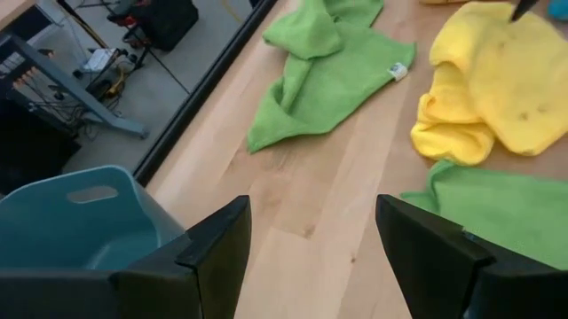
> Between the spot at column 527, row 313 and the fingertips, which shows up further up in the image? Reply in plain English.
The fingertips are further up in the image.
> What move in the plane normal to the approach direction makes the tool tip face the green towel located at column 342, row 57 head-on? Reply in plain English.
Adjust 7.0 centimeters right and 5.7 centimeters up.
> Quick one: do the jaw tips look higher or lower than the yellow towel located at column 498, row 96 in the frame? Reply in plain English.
The jaw tips are lower in the frame.
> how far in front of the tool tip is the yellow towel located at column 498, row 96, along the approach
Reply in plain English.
18.3 centimeters forward.
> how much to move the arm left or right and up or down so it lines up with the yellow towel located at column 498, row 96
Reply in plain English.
Move 19.3 centimeters right and 2.2 centimeters up to align with the yellow towel located at column 498, row 96.
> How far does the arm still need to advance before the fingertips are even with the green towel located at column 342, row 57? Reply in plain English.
35.3 centimeters ahead.
